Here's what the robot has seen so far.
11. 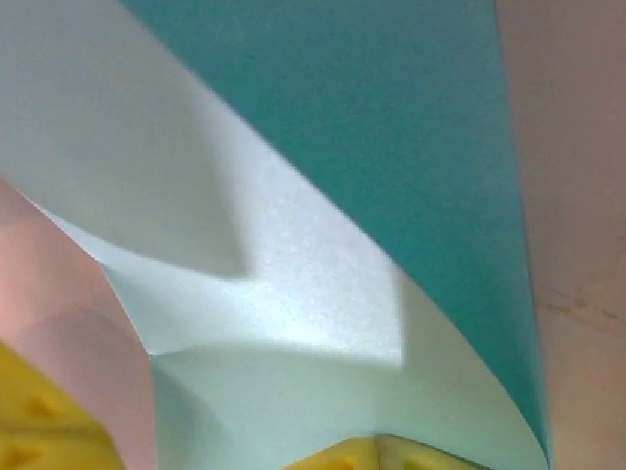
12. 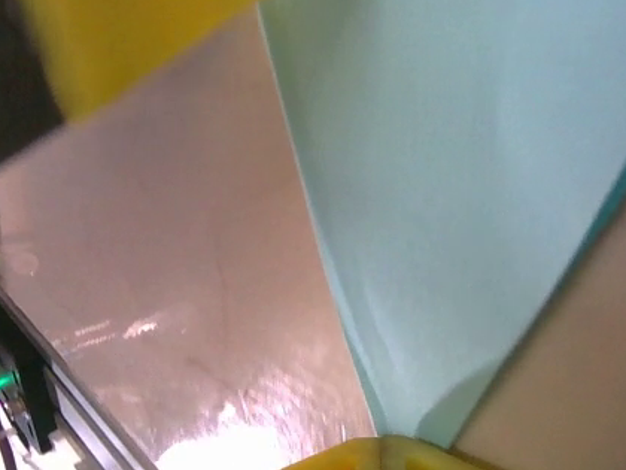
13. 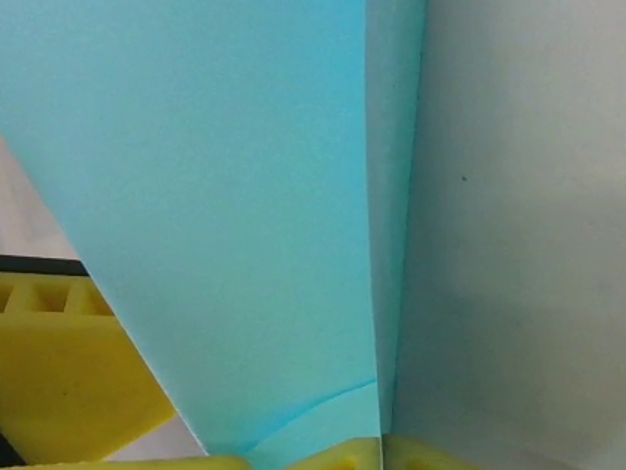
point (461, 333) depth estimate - 10 centimetres
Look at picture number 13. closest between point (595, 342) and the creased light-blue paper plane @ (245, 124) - point (595, 342)
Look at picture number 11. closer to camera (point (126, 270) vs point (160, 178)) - point (160, 178)
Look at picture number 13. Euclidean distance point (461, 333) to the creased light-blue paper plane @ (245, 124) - 5 centimetres
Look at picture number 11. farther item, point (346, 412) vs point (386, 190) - point (346, 412)
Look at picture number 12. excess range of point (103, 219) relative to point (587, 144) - 11 centimetres
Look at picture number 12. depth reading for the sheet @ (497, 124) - 6 centimetres
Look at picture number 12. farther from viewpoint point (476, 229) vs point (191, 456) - point (191, 456)
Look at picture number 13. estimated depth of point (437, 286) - 10 centimetres
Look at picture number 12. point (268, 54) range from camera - 9 centimetres
